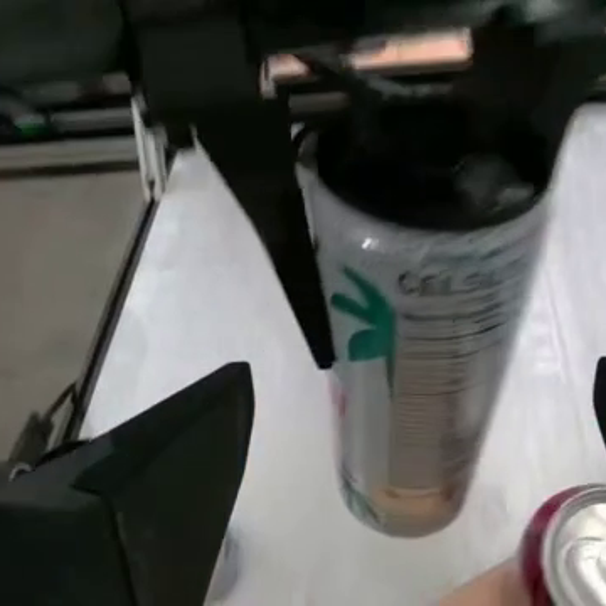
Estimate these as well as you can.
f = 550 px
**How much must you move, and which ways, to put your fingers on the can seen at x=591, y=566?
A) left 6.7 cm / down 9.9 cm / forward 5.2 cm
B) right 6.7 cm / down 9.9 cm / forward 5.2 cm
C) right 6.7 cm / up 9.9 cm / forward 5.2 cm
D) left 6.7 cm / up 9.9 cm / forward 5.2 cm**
B)

